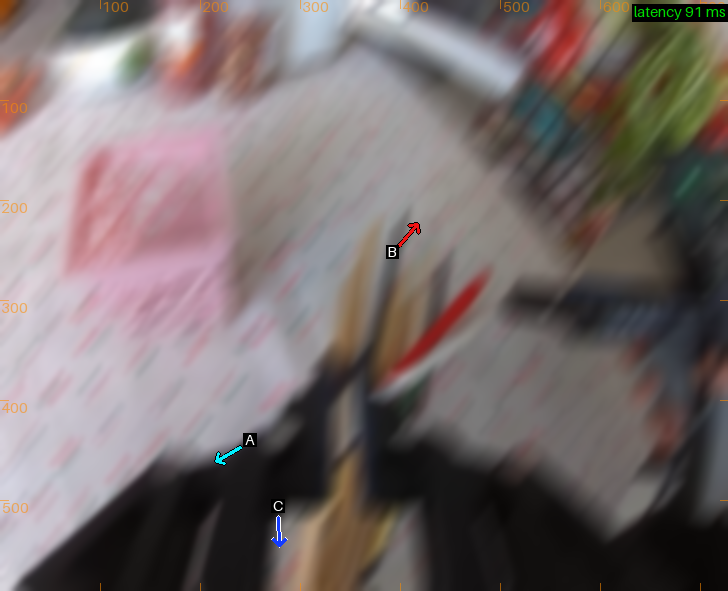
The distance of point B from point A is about 260 mm.
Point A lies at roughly 73 mm from the camera.
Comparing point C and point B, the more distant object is point B.
